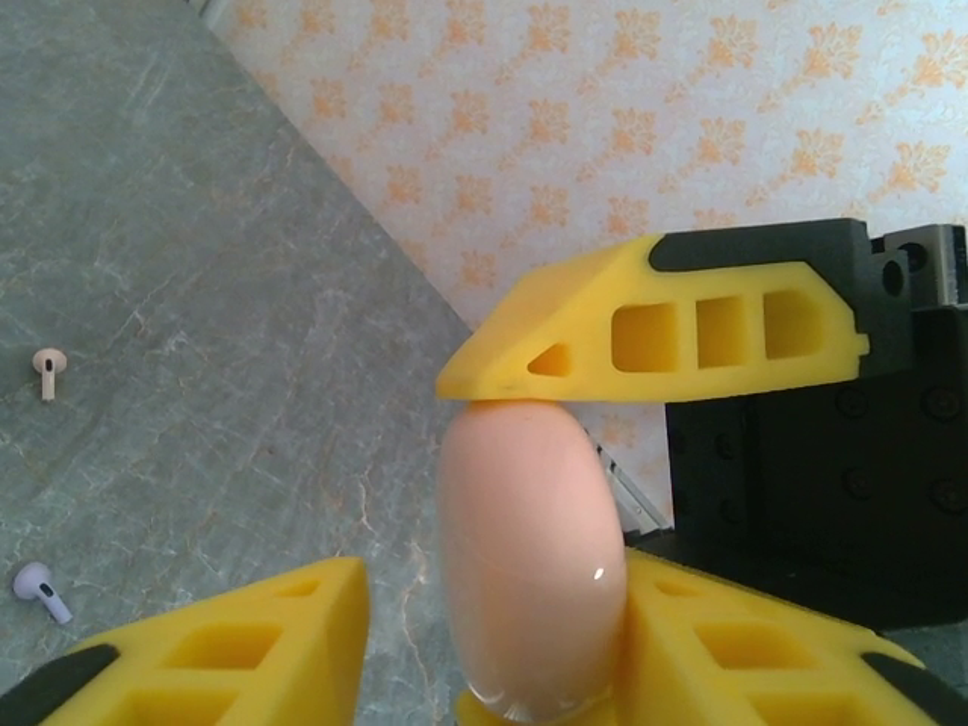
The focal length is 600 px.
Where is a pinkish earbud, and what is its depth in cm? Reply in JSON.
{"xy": [49, 372], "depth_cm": 34.0}
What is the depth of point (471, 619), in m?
0.077
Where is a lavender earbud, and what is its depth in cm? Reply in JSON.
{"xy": [43, 593], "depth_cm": 28.2}
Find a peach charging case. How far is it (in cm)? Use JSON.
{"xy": [530, 560], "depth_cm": 7.1}
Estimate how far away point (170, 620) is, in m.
0.068
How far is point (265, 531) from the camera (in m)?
0.393
